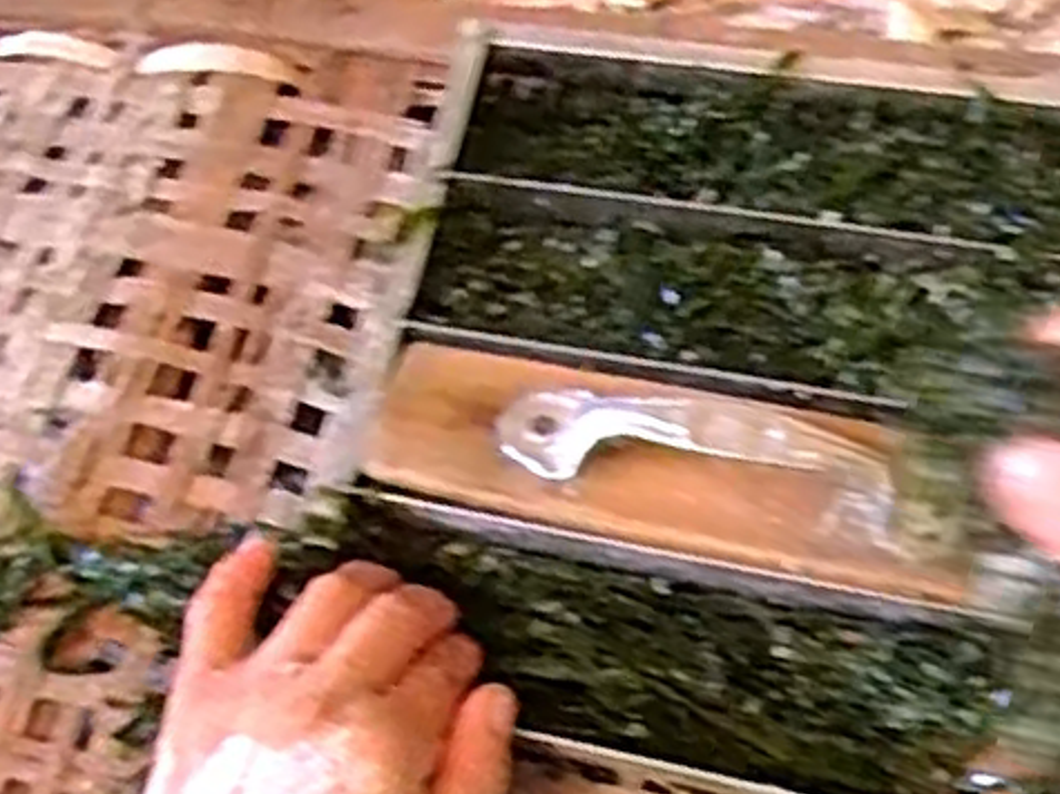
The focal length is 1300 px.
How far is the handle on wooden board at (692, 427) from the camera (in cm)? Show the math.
Edges: (498, 414), (893, 495)
Real size: about 12.2 cm
Apparent size = sqrt((893 - 498)^2 + (495 - 414)^2) = 403 px
Depth = focal length * real size / apparent size = 1300 * 12.2 / 403 = 39.4 cm
